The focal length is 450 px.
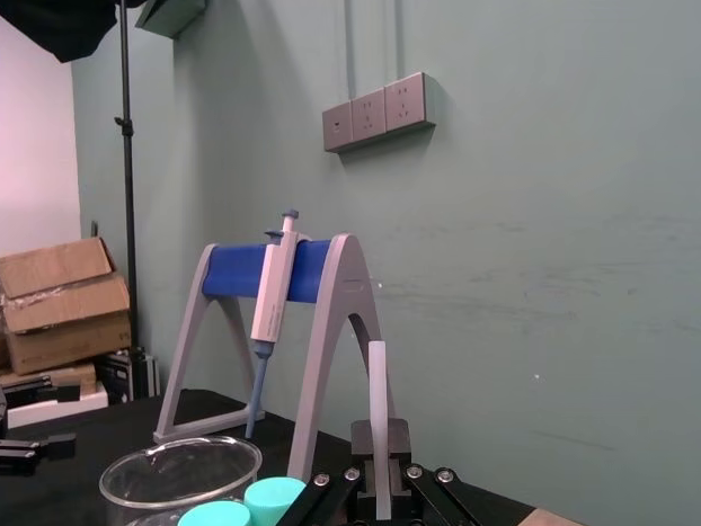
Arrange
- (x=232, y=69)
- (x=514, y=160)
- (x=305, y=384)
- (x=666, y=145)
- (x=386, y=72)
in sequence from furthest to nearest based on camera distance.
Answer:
(x=232, y=69)
(x=386, y=72)
(x=514, y=160)
(x=666, y=145)
(x=305, y=384)

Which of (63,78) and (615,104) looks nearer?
(615,104)

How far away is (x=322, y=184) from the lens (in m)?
1.028

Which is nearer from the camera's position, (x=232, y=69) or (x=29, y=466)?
(x=29, y=466)

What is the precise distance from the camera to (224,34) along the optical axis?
130.8 cm

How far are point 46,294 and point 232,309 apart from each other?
4.496ft

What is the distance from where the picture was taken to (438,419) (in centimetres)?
82.3

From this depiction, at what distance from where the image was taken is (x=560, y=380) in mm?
664

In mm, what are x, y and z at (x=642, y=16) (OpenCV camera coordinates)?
(381, -322, 579)

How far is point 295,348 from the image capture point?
1120 millimetres

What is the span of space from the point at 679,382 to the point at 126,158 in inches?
48.22

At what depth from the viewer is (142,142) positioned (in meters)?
1.779

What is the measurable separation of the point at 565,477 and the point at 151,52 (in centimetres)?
186.4

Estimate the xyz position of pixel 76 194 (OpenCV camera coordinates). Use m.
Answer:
(-1.553, -0.389, 2.509)

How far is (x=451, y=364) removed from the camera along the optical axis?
0.799m

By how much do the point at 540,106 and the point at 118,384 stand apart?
1.724 metres

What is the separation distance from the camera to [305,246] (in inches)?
19.16

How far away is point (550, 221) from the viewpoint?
0.670 meters

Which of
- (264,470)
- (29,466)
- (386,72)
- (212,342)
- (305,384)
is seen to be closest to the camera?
(29,466)

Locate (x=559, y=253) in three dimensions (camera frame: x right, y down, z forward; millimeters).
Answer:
(313, -13, 661)

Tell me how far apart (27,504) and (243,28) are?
1190 millimetres

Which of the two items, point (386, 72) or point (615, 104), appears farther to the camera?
point (386, 72)

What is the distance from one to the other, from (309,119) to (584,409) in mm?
817
